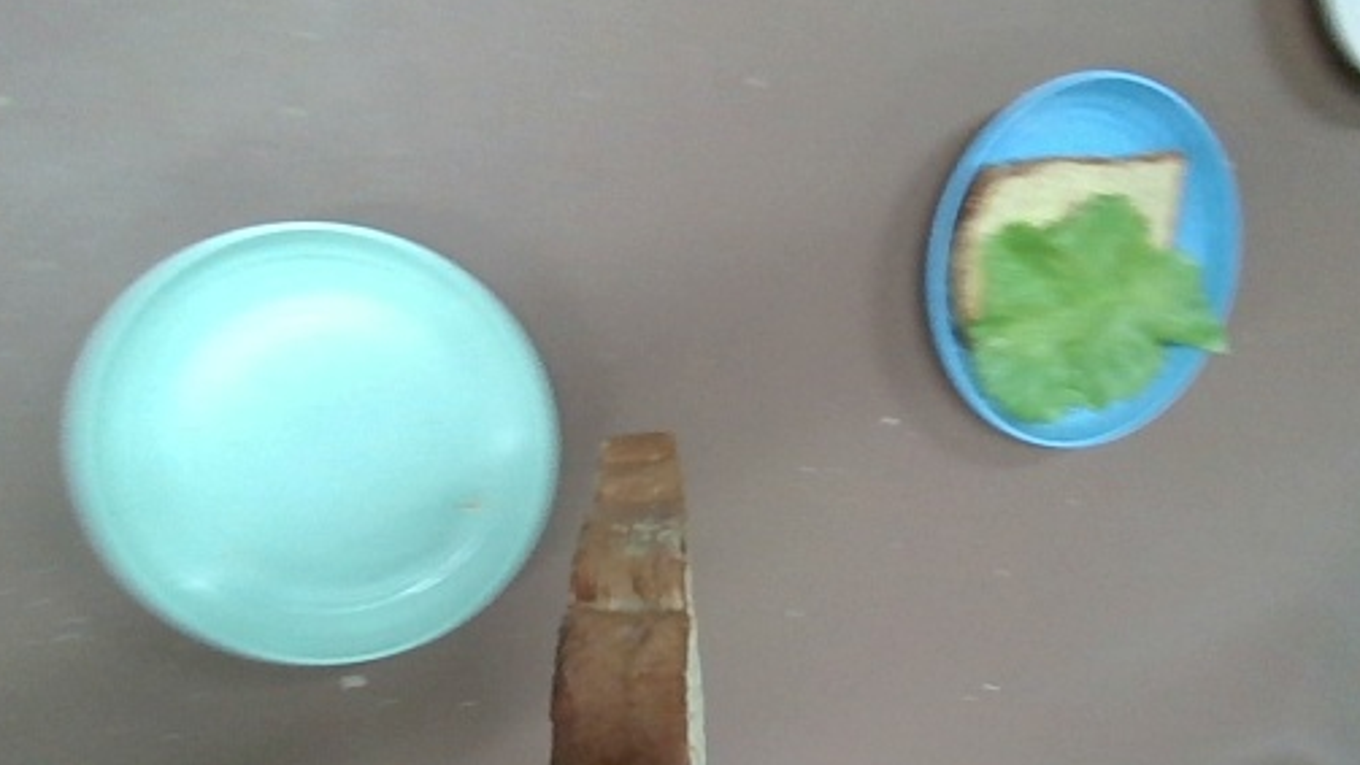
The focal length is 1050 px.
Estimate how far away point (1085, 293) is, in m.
0.565
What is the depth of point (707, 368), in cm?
53.4
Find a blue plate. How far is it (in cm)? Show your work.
Location: (309, 428)
Edge pixels: (310, 223), (310, 663)
Size in pixels = 663 − 223 = 440 px
True size ≈ 19.7 cm
Distance from the camera = focal length × true size / size in pixels = 1050 × 19.7 / 440 = 47.0 cm
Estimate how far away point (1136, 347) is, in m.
0.583
